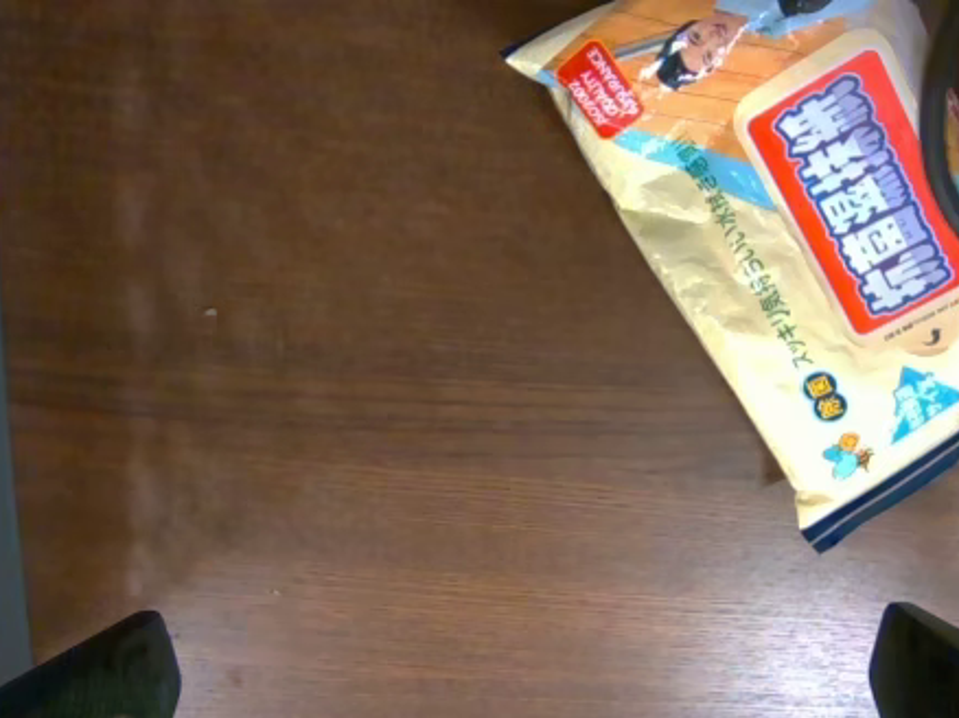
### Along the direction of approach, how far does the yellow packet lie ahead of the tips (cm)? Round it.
18

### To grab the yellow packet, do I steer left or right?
right

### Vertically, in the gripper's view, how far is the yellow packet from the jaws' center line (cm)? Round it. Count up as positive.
6

